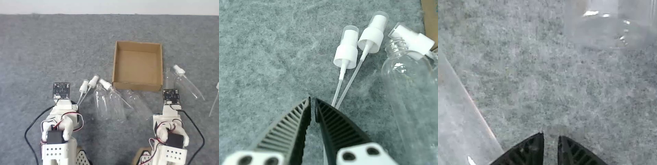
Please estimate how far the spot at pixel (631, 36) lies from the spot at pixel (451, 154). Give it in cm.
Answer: 10.7 cm
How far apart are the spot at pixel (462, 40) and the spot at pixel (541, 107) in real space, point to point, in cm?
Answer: 5.1 cm
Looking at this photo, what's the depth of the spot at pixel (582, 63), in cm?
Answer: 14.1 cm
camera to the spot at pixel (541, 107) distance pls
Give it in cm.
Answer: 13.8 cm
